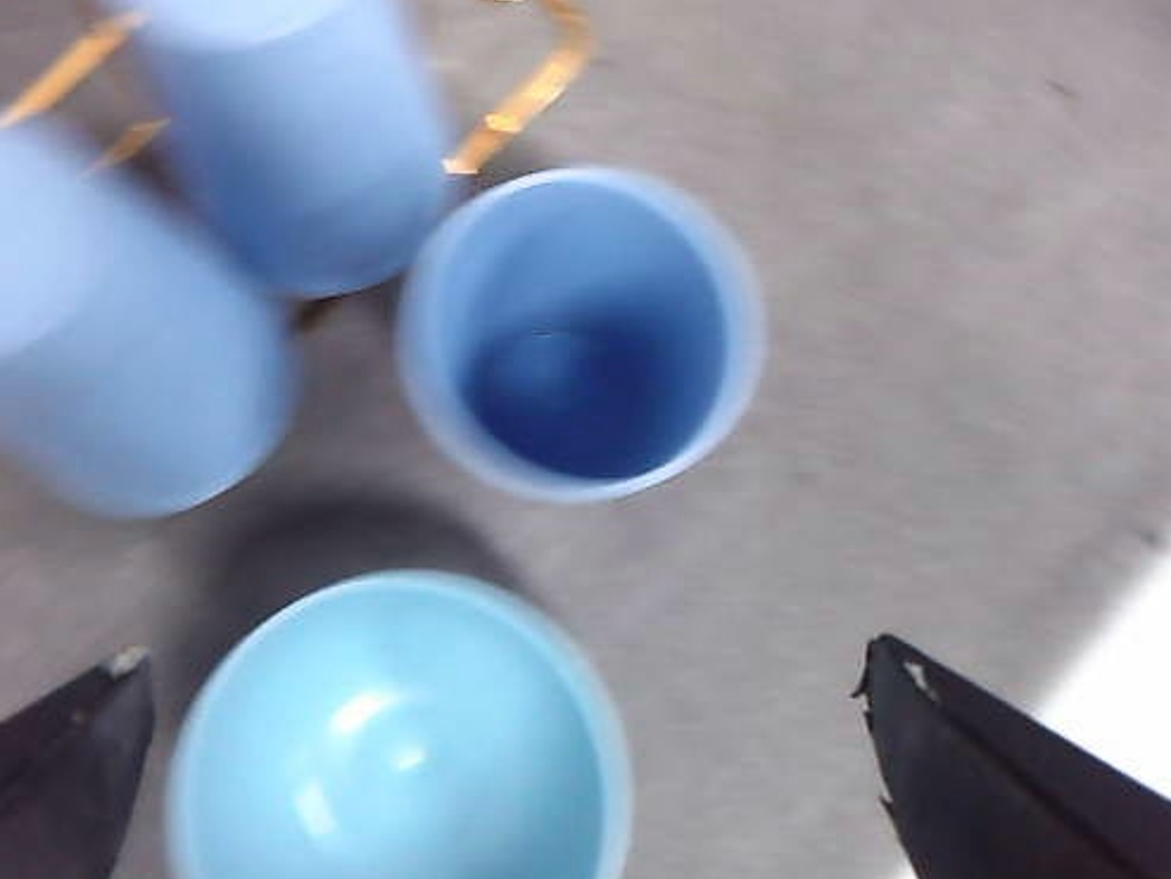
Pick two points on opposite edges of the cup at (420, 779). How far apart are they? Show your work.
Actual size ≈ 12.2 cm
Opposite edges: (169, 779), (628, 779)
Size in pixels = 628 − 169 = 459 px
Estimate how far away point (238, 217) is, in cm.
28.1
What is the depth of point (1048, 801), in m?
0.085
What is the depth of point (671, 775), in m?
0.335
